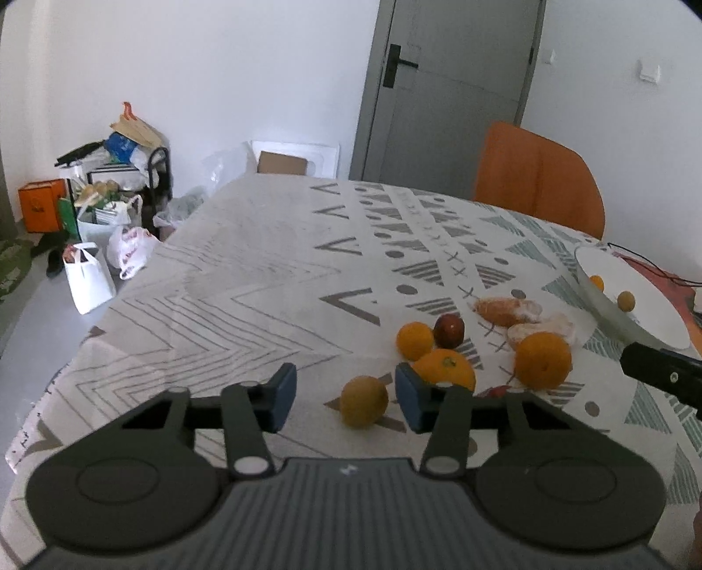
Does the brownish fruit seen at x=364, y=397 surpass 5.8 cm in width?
nope
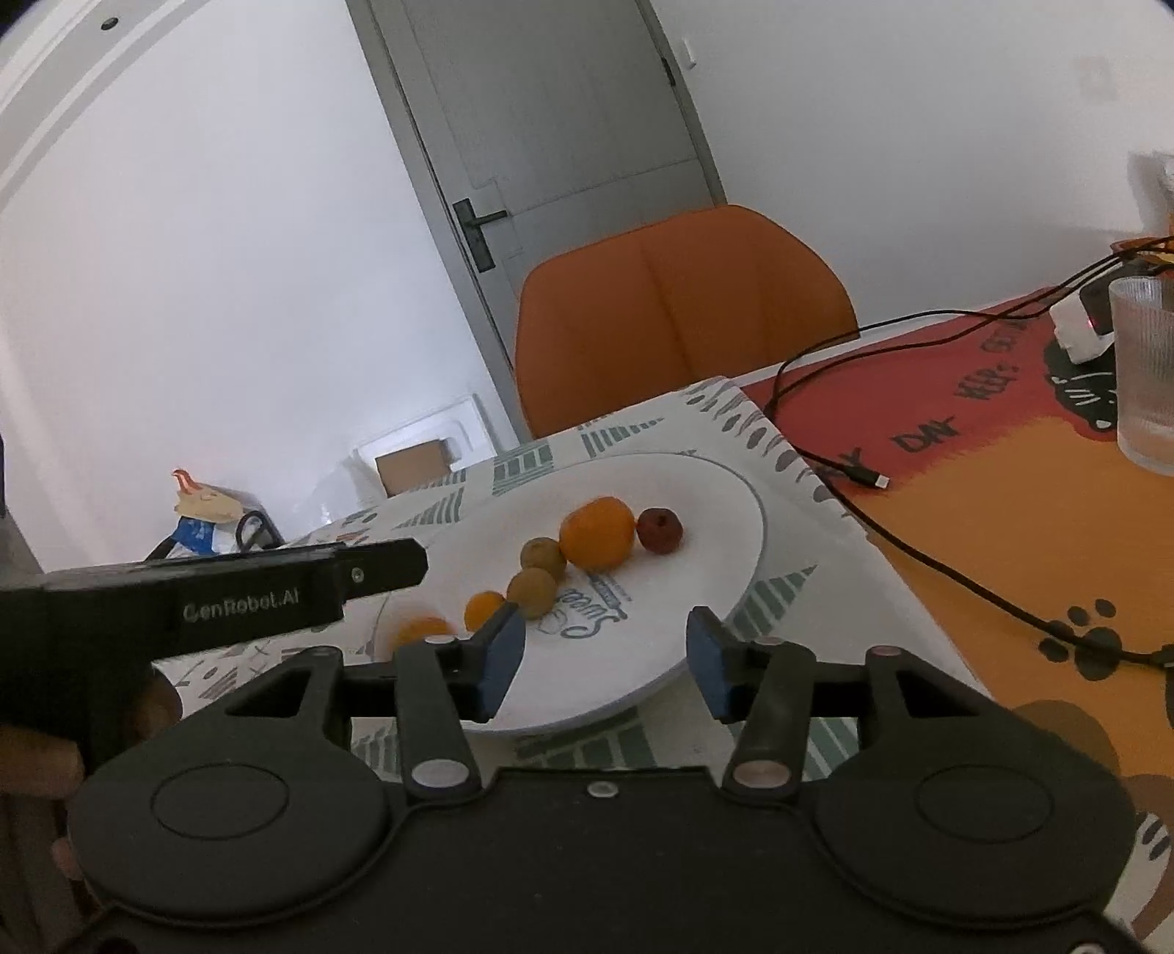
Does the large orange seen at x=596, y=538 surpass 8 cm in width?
nope
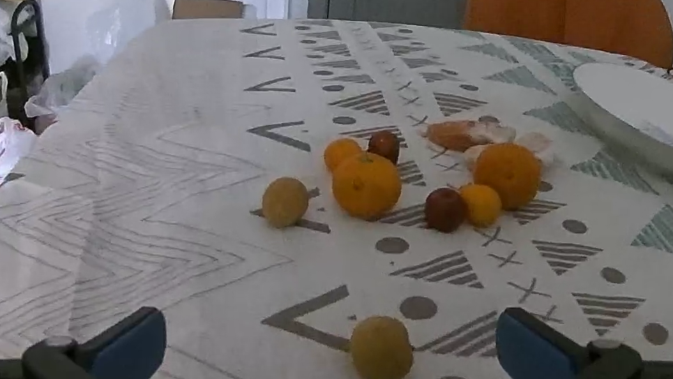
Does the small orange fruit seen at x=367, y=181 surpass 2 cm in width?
yep
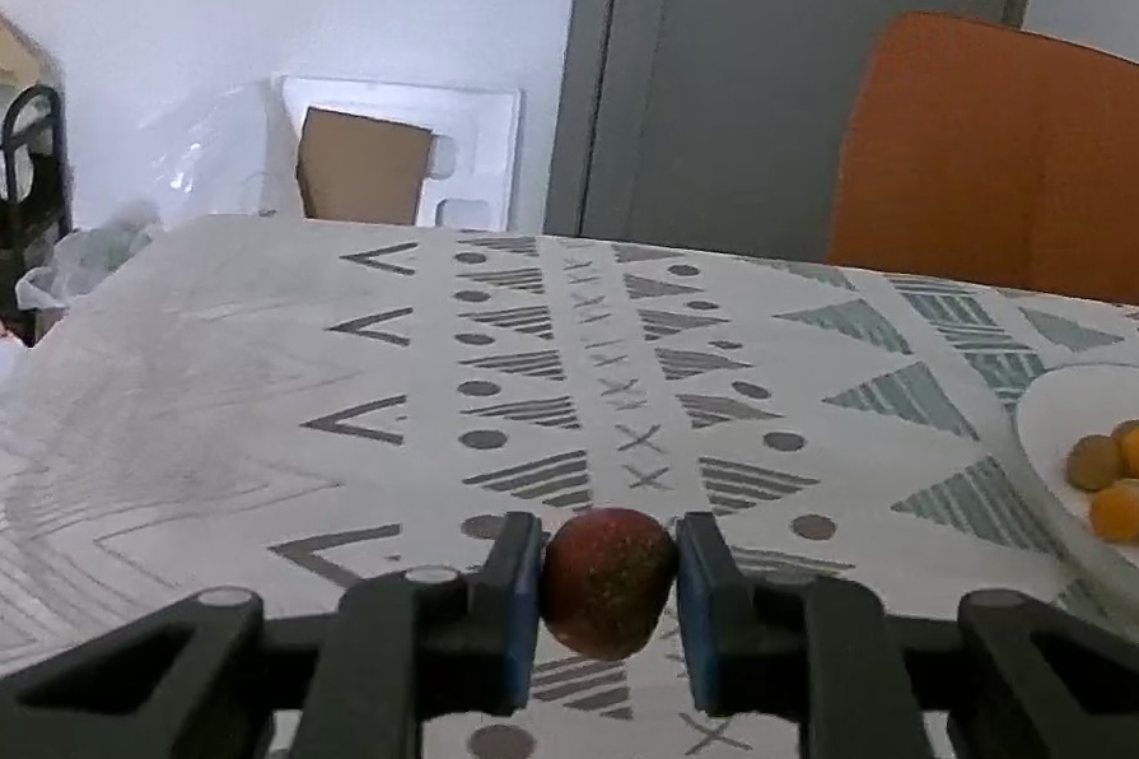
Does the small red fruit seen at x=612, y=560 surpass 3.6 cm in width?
nope
